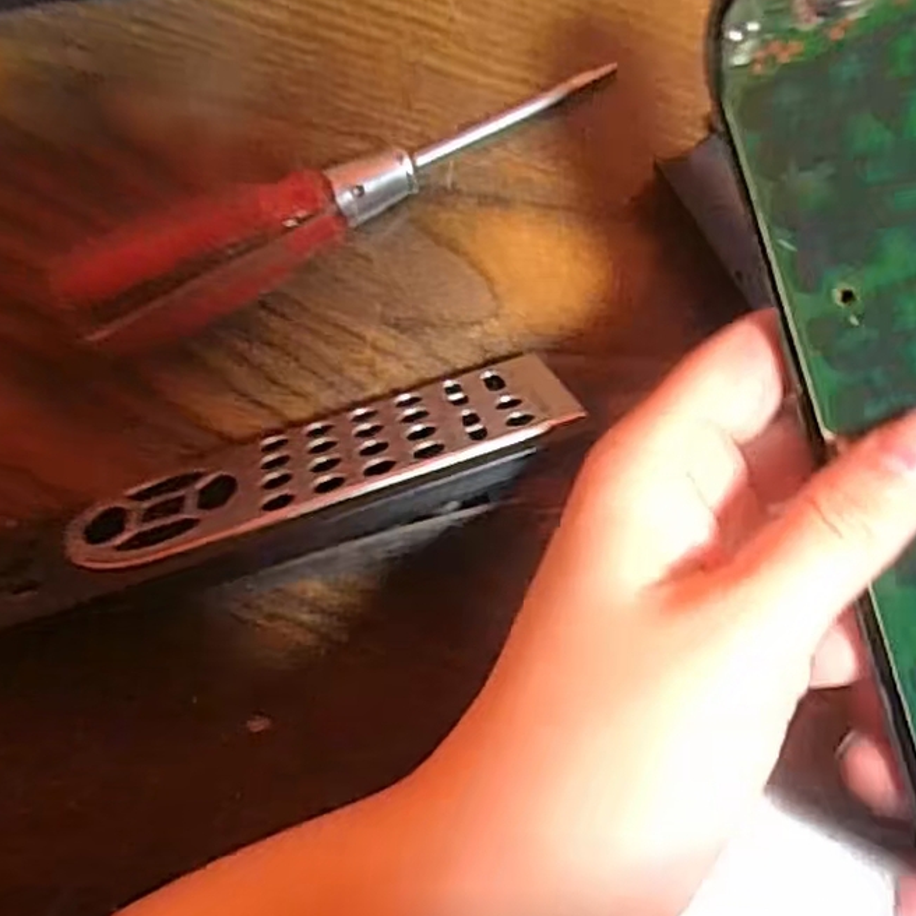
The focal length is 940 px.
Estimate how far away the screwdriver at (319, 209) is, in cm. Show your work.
Opposite edges: (55, 263), (612, 77)
True size across the line of sight ~ 13.6 cm
Size in the image = sqrt((612 - 55)**2 + (263 - 77)**2) = 587 px
Depth = focal length * true size / size in the image = 940 * 13.6 / 587 = 21.8 cm
